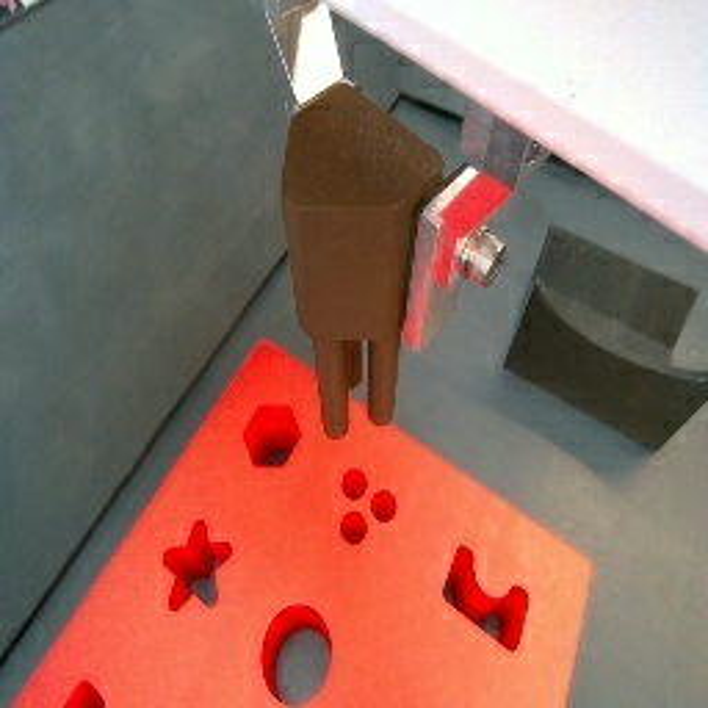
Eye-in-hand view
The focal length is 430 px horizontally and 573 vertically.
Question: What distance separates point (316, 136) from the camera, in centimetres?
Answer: roughly 12.5cm

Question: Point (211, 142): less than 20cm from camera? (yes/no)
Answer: no

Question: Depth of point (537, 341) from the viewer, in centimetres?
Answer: roughly 31.9cm

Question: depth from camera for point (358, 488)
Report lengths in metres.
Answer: roughly 0.271m

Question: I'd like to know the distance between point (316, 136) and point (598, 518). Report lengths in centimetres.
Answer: roughly 28.6cm

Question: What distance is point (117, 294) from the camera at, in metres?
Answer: roughly 0.307m

